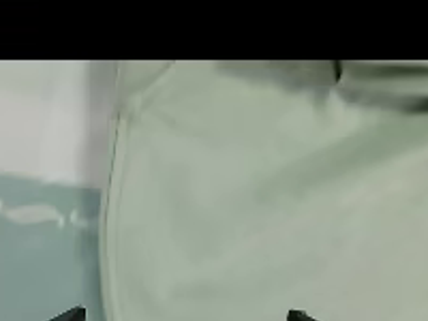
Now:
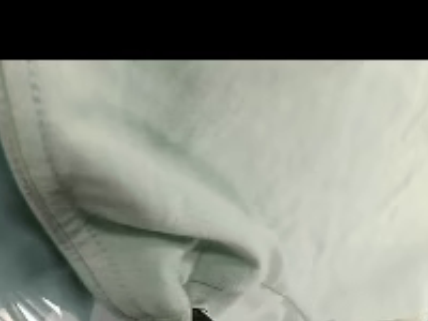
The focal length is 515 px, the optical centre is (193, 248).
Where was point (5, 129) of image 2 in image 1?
[110, 272]
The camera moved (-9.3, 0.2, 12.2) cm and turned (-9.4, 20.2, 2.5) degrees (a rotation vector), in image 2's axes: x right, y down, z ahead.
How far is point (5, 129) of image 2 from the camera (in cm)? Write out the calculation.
Match in image 1: (110, 272)
Lens distortion: small
With the camera's turn undone = (110, 272) rotated by (9.4, -20.2, -2.5) degrees = (-99, 192)
Shift in x = -99 − 5 = -104 px
Pixels from centre = -99 − 193 = -292 px
Depth = (focal length × move right − pixels from centre × move ahead) / shift = (515 × (-9.3) − (-292) × 12.2) / (-104) = (-4789.5 − (-3562.4)) / (-104) = -1227.1 / (-104) = 11.8 cm
